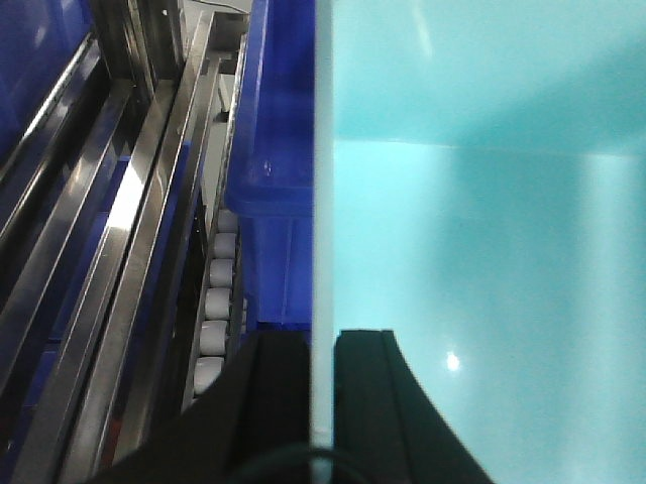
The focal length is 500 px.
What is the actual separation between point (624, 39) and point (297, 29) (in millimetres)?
588

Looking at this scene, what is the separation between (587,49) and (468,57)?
4.7cm

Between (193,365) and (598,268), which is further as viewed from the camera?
(193,365)

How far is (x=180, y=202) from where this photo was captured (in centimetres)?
57.2

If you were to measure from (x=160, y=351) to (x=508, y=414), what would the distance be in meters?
0.329

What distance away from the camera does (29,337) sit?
1.380 ft

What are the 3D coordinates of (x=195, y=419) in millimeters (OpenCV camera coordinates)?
(-17, 32, 79)

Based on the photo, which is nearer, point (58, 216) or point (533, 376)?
point (533, 376)

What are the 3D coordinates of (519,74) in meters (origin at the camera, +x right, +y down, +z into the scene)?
(0.092, -0.063, 0.216)

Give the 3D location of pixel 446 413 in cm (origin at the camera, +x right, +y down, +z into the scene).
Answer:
(5.6, 7.8, 20.0)

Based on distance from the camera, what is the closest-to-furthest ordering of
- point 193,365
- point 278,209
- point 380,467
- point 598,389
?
point 380,467 < point 598,389 < point 278,209 < point 193,365

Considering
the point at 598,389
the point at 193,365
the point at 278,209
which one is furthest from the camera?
the point at 193,365

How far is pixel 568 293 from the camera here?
21.1 centimetres

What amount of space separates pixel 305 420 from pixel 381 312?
133mm

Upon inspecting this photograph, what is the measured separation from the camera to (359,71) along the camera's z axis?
8.59 inches

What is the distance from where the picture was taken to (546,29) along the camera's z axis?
0.196 meters

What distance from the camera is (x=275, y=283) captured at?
0.420 m

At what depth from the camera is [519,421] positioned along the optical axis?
0.201m

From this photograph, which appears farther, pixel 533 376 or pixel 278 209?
pixel 278 209

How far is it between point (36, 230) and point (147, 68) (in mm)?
322

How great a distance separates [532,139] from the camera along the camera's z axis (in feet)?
0.777

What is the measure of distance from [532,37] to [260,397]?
7.09 inches

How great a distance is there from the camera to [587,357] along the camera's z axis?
0.677 ft
